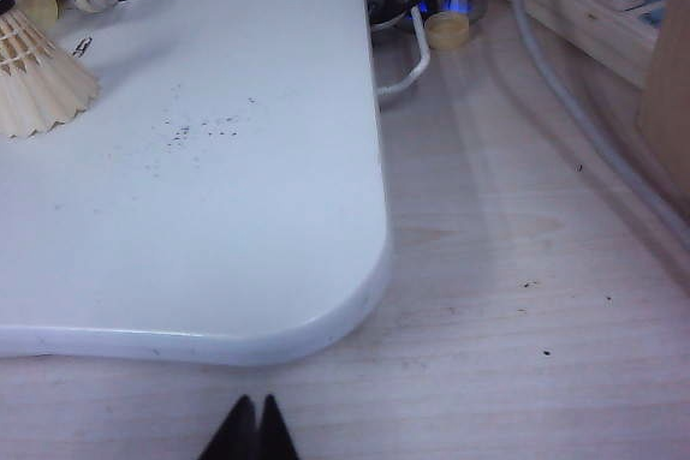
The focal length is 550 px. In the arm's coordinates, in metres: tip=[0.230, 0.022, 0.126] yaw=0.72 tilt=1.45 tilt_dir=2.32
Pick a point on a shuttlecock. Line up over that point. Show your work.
Shuttlecock: pixel (39, 87)
Going straight down, the gripper lands: below the image
Offset right in the image ≈ -0.150 m
Offset up in the image ≈ 0.208 m
Image right, in the arm's axes = (cos(yaw), sin(yaw)) = (cos(0.72), sin(0.72)) = (0.752, 0.659)
Image up, in the arm's axes = (-sin(yaw), cos(yaw)) = (-0.659, 0.752)
Move = offset right × image right + offset up × image up = -0.150 × (0.752, 0.659) + 0.208 × (-0.659, 0.752) = (-0.250, 0.058) m
Target = tip + move = (0.230, 0.022) + (-0.250, 0.058) = (-0.020, 0.080) m
Length of the move = √((-0.250)² + 0.058²) = 0.257 m
Lined up to begin with (within 0.02 m)? 0.257 ≥ 0.02, so no
